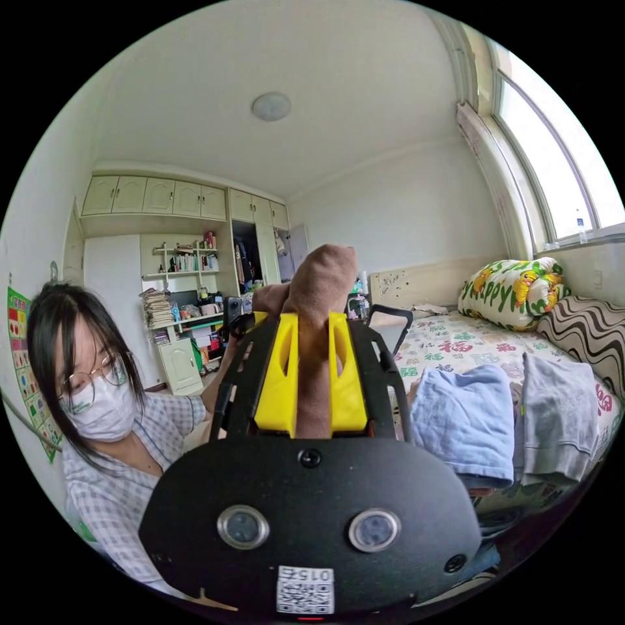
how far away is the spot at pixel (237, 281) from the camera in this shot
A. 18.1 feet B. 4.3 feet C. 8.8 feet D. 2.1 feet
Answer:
C.
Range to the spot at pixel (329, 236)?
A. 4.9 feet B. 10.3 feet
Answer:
B.
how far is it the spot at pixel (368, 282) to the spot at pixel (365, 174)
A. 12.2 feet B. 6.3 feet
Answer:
B.
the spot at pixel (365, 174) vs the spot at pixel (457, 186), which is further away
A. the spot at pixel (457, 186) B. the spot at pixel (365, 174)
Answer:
B.
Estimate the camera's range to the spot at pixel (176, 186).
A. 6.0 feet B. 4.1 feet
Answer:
A.
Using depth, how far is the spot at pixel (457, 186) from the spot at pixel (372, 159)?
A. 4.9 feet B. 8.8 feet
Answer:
A.
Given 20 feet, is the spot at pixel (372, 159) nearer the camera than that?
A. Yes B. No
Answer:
A.
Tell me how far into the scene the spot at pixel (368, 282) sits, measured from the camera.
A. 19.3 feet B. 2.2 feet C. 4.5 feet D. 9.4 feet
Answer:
D.
